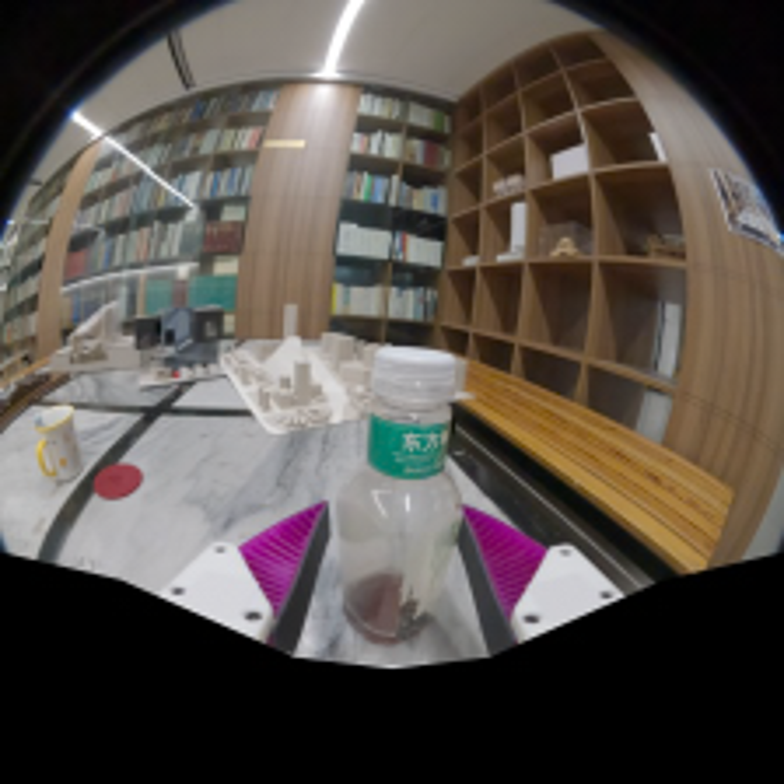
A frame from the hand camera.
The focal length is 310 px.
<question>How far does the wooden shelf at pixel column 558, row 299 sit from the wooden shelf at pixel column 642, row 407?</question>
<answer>93.4 centimetres</answer>
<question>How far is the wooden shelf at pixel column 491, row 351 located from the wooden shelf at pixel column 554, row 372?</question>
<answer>52.6 centimetres</answer>
